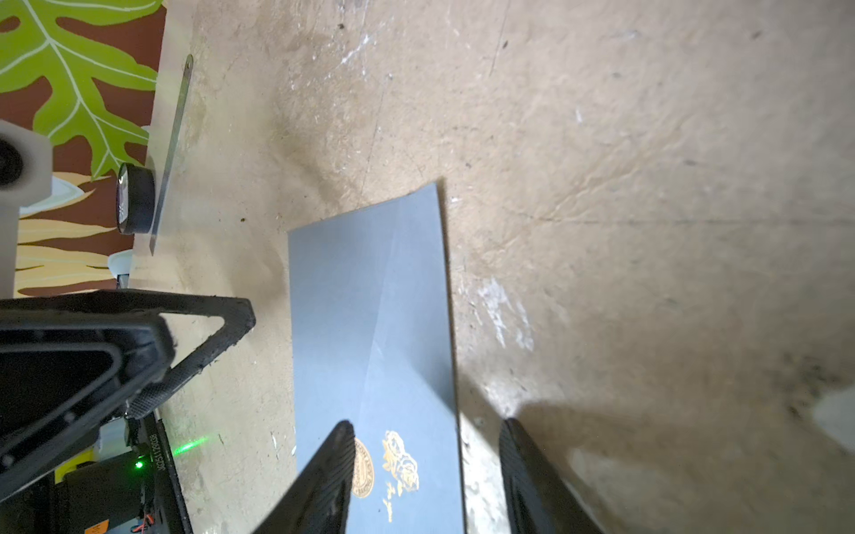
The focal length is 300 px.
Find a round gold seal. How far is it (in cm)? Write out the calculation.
Pixel: (363, 466)
Endpoints: (362, 497), (365, 446)
Size in the image = √((365 - 362)² + (497 - 446)²) = 51 px
True size ≈ 2.3 cm
Distance = focal length · true size / size in the image = 300 · 2.3 / 51 = 13.5 cm
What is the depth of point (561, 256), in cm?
8.9
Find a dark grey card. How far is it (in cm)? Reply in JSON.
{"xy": [366, 260], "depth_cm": 13.8}
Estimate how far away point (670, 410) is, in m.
0.074
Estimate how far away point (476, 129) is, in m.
0.106
